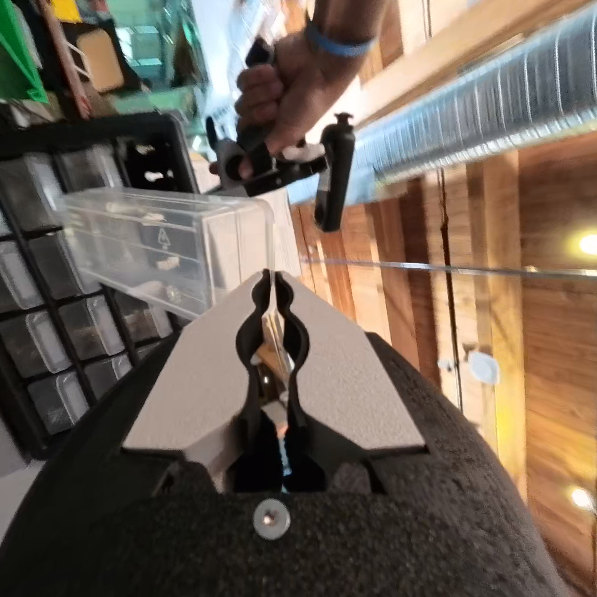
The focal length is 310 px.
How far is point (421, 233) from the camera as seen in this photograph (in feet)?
11.368

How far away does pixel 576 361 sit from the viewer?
100.17 inches

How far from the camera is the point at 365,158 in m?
2.610

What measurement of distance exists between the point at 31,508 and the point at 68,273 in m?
0.260

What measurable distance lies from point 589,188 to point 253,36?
13.979 ft

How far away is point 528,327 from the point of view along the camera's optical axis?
9.132 ft

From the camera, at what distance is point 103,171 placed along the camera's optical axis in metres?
0.245

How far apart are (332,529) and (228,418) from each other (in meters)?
0.030

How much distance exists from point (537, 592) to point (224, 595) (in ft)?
0.148

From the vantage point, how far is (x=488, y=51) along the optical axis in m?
2.083

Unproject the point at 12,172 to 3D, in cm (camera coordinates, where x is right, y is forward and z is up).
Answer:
(-22.5, 22.8, 9.8)

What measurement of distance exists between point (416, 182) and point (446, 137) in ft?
4.608

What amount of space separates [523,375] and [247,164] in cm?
342.7

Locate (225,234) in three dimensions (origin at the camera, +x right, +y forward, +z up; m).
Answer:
(-0.033, 0.134, 0.028)

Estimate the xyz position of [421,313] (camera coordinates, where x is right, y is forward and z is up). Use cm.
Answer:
(144.8, 386.0, -18.7)

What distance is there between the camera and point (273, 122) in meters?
0.312

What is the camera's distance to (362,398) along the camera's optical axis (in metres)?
0.075

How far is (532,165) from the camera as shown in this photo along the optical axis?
7.901 ft
